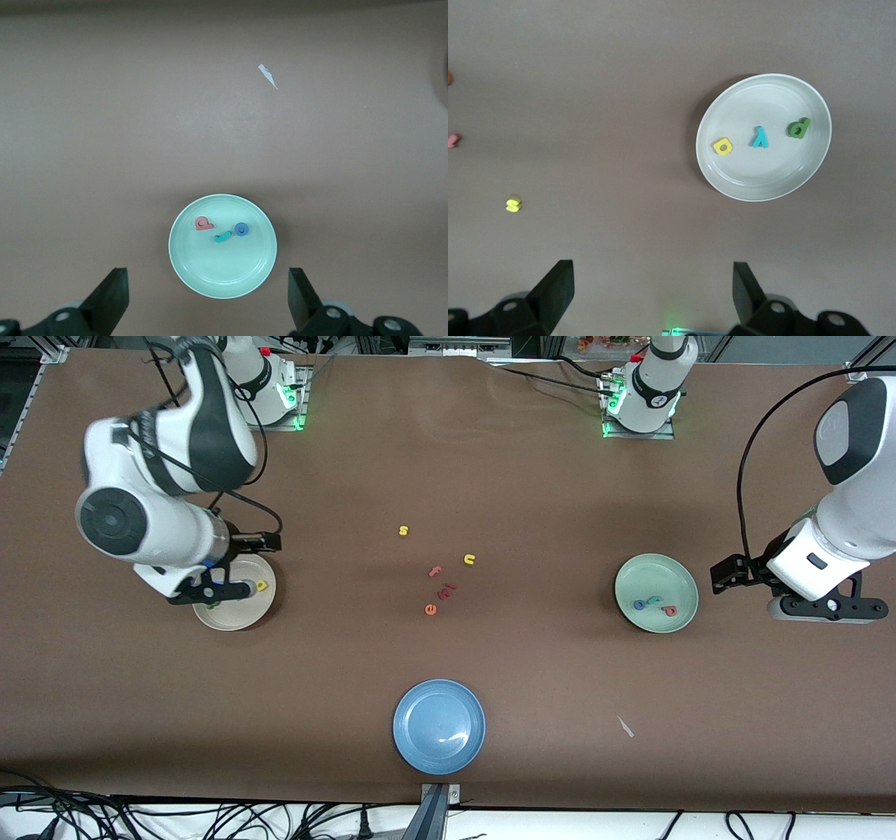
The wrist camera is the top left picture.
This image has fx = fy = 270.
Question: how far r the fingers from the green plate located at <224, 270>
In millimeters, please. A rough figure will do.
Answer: roughly 378mm

